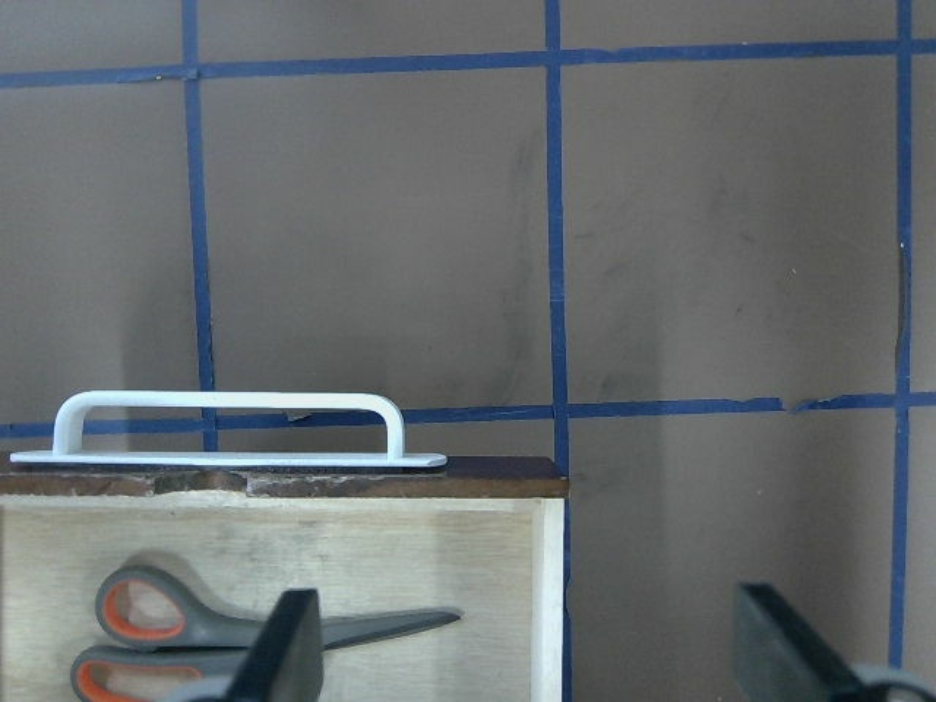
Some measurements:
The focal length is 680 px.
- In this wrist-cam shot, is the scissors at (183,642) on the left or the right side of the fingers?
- Left, judging by the image.
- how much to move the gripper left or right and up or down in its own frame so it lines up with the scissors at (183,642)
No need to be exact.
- It's 16 centimeters to the left and 11 centimeters down.
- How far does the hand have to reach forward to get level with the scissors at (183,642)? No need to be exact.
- 18 centimeters.
